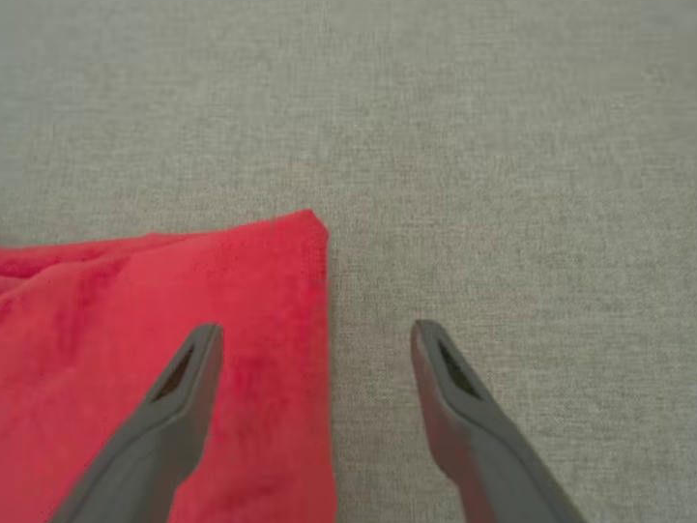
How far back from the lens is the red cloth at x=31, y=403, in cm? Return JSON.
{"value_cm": 15.4}
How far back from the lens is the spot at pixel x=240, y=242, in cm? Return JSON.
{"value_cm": 17.5}
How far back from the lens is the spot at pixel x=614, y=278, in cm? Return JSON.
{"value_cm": 17.5}
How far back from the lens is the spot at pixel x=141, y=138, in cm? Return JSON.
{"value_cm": 22.5}
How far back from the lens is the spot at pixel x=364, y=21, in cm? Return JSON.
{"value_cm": 24.8}
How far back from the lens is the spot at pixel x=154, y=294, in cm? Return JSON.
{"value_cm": 16.8}
